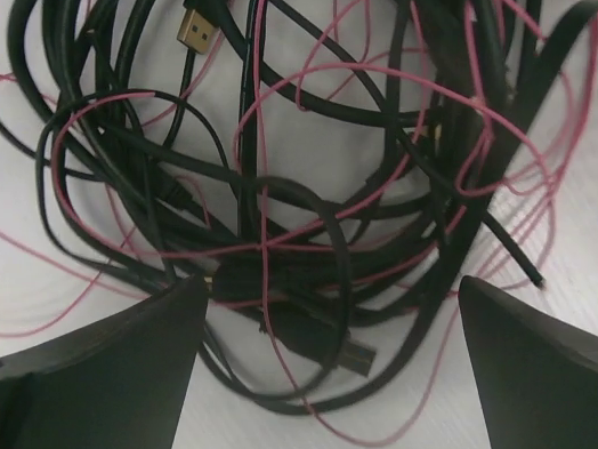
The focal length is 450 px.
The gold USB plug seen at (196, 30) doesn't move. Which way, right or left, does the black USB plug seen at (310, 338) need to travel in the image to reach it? left
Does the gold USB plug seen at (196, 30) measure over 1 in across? no
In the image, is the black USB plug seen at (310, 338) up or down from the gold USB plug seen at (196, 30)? down
